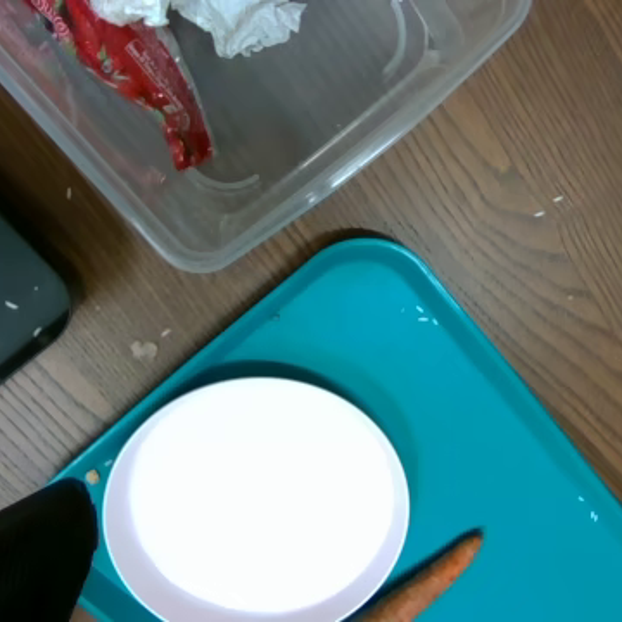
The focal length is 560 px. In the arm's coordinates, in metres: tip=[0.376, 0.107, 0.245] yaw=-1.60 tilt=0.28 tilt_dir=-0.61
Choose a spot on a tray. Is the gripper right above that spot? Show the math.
Tray: at (360, 329)
Going straight down, the gripper lands at: (298, 281)
Gap right in the picture ≈ 0.037 m
Gap up in the picture ≈ -0.032 m
Picture right, in the arm's axes = (cos(yaw), sin(yaw)) = (cos(-1.60), sin(-1.60)) = (-0.029, -1.000)
Picture up, in the arm's axes = (-sin(yaw), cos(yaw)) = (1.000, -0.029)
Move = gap right × picture right + gap up × picture up = 0.037 × (-0.029, -1.000) + (-0.032) × (1.000, -0.029) = (-0.033, -0.036) m
New position = tip + move = (0.376, 0.107) + (-0.033, -0.036) = (0.343, 0.071) m
Length of the move = √((-0.033)² + (-0.036)²) = 0.049 m
Lined up (within 0.02 m)? 0.049 ≥ 0.02, so no
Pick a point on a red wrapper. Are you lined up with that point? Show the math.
Red wrapper: at (123, 52)
Going straight down, the gripper lands at: (298, 281)
Gap right in the picture ≈ -0.083 m
Gap up in the picture ≈ 0.116 m
Picture right, in the arm's axes = (cos(yaw), sin(yaw)) = (cos(-1.60), sin(-1.60)) = (-0.029, -1.000)
Picture up, in the arm's axes = (-sin(yaw), cos(yaw)) = (1.000, -0.029)
Move = gap right × picture right + gap up × picture up = -0.083 × (-0.029, -1.000) + 0.116 × (1.000, -0.029) = (0.118, 0.080) m
New position = tip + move = (0.376, 0.107) + (0.118, 0.080) = (0.494, 0.187) m
Length of the move = √(0.118² + 0.080²) = 0.143 m
Lined up (within 0.02 m)? 0.143 ≥ 0.02, so no
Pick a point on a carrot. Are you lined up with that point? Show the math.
Carrot: at (441, 571)
Going straight down, the gripper lands at: (298, 281)
Gap right in the picture ≈ 0.092 m
Gap up in the picture ≈ -0.200 m
Picture right, in the arm's axes = (cos(yaw), sin(yaw)) = (cos(-1.60), sin(-1.60)) = (-0.029, -1.000)
Picture up, in the arm's axes = (-sin(yaw), cos(yaw)) = (1.000, -0.029)
Move = gap right × picture right + gap up × picture up = 0.092 × (-0.029, -1.000) + (-0.200) × (1.000, -0.029) = (-0.203, -0.086) m
New position = tip + move = (0.376, 0.107) + (-0.203, -0.086) = (0.173, 0.021) m
Length of the move = √((-0.203)² + (-0.086)²) = 0.220 m
Lined up (within 0.02 m)? 0.220 ≥ 0.02, so no
